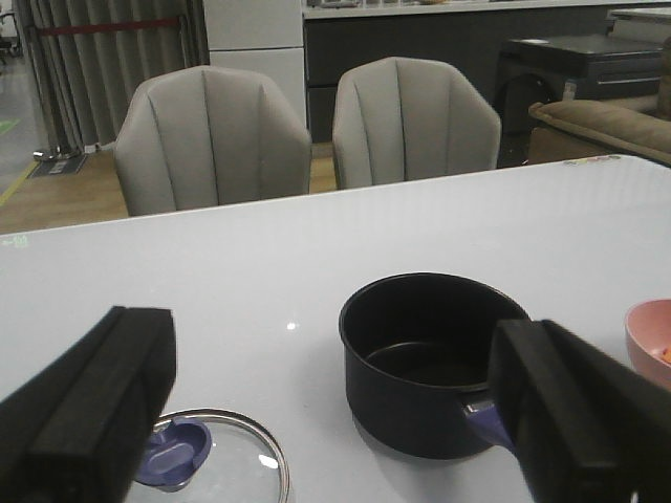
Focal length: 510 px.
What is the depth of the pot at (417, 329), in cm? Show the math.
True span ~ 17.2 cm
Edges: (395, 447), (446, 275)
Span in the image = sqrt((446 - 395)**2 + (447 - 275)**2) = 179 px
Depth = focal length * true span / span in the image = 510 * 17.2 / 179 = 49.0 cm
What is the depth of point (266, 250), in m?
0.768
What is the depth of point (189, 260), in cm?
75.1
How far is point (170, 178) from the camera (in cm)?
131.7
